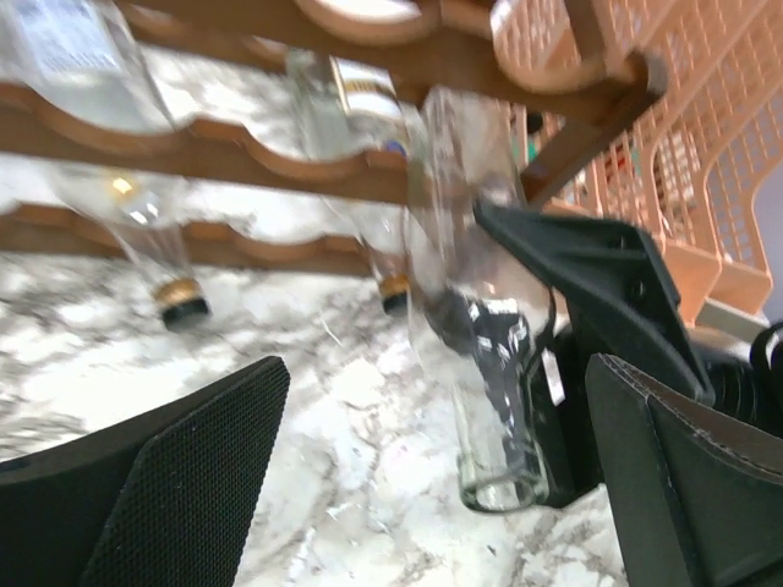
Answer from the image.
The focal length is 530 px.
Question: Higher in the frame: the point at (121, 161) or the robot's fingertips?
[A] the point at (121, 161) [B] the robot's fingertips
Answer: [A]

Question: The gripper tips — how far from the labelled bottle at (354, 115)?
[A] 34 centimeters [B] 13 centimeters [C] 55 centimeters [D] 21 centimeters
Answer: [A]

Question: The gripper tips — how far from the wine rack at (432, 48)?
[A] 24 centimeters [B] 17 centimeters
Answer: [B]

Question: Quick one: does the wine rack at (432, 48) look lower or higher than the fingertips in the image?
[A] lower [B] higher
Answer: [B]

